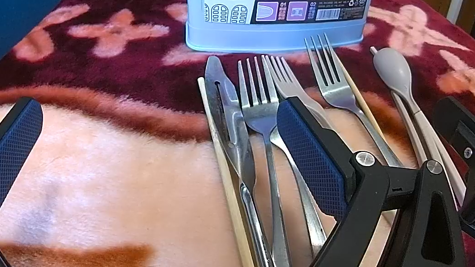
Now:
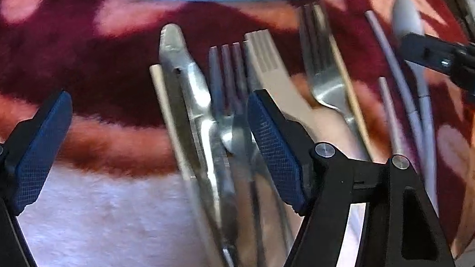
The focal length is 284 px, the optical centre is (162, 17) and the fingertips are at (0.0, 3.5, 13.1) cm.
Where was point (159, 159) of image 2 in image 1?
[197, 131]
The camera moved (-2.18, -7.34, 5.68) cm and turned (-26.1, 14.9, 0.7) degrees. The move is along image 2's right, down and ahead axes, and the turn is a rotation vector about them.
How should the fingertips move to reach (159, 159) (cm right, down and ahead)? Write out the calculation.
Same point in image 1: (197, 131)
Lens distortion: significant, but it mostly cancels in the depth
Corrected for the turn = (197, 131) rotated by (26.1, -14.9, -0.7) degrees = (122, -5)
Shift in y = -5 - 159 = -164 px
Pixels from centre = -5 - 17 = -22 px
Depth = (focal length · move down - pixels from centre · move ahead) / shift = (284 · (-7.34) - (-22) · 5.68) / (-164) = (-2084.56 - (-124.96)) / (-164) = -1959.6 / (-164) = 11.9 cm
Right of the camera ≈ -0.1 cm
Down from the camera ≈ 6.5 cm
From the fingertips = (right, down, depth) - fingertips = (-0.1, 6.5, 11.9) - (0.0, 3.5, 13.1) = (-0.1, 3.0, -1.2) cm
Between the fingers? no
